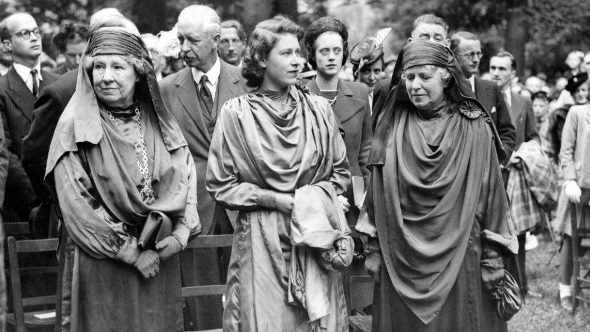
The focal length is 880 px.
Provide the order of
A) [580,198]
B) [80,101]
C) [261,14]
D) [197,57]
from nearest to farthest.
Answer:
[80,101]
[197,57]
[580,198]
[261,14]

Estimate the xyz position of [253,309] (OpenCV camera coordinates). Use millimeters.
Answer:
(-234, 811, 4973)

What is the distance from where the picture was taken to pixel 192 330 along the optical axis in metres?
7.01

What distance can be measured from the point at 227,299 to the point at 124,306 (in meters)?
0.59

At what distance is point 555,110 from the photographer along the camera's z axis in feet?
31.6

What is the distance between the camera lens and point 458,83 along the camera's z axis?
546 cm

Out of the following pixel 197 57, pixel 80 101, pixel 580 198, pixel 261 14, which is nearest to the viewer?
pixel 80 101

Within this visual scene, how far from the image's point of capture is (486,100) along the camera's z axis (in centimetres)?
762

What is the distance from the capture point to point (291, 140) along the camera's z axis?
16.8 ft

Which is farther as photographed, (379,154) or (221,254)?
(221,254)

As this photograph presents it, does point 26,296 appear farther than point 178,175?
Yes

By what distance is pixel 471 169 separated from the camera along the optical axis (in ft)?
17.6

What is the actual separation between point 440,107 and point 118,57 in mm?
2011

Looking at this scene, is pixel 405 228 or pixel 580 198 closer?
pixel 405 228

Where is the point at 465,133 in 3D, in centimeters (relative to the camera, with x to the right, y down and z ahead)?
(105, -20, 542)

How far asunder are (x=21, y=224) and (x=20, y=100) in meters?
1.24

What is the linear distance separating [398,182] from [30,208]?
3228 millimetres

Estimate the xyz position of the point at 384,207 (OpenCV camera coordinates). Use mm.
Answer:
(555, 256, 5469)

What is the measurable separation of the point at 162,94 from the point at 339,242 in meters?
2.37

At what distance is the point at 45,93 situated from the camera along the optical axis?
20.7 ft

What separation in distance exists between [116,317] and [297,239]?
1132 millimetres

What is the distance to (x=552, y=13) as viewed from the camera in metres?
18.5

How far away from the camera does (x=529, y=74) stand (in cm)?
2686
